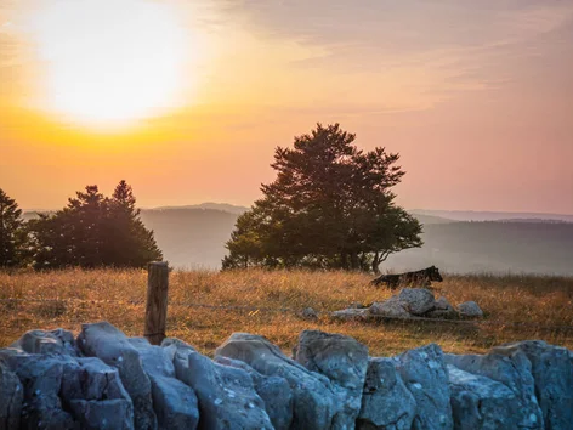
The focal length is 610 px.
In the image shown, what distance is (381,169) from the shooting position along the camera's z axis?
4944cm

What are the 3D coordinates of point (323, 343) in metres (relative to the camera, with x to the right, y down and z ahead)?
(0.42, 1.46, 6.99)

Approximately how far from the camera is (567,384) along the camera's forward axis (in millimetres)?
7312

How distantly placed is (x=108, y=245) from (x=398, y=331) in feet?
134

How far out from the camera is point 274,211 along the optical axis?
4851cm

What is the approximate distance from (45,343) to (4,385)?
791 millimetres

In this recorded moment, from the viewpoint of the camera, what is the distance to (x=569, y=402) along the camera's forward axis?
23.7ft

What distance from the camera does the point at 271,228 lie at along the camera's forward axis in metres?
48.2

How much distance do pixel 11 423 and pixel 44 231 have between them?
53755mm

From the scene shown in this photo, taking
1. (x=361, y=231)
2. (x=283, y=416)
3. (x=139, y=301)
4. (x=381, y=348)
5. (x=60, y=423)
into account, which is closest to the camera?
(x=60, y=423)

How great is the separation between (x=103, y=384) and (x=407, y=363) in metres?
3.49

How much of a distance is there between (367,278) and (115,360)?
65.8 ft

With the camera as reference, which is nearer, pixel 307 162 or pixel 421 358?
pixel 421 358

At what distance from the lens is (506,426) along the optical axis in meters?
6.84

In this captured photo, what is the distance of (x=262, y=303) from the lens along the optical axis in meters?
17.9

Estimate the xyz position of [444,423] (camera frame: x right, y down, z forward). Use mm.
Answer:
(1740, 2286, 6718)

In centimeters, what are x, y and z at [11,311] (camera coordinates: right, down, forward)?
(-649, 228, 1457)

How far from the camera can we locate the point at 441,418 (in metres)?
6.72

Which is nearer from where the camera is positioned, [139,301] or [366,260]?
[139,301]

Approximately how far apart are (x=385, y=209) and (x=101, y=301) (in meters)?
35.1

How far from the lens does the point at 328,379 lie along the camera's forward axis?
21.6 feet

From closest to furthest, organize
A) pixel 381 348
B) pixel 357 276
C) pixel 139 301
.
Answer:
pixel 381 348 < pixel 139 301 < pixel 357 276

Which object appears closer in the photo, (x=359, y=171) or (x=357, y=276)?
(x=357, y=276)
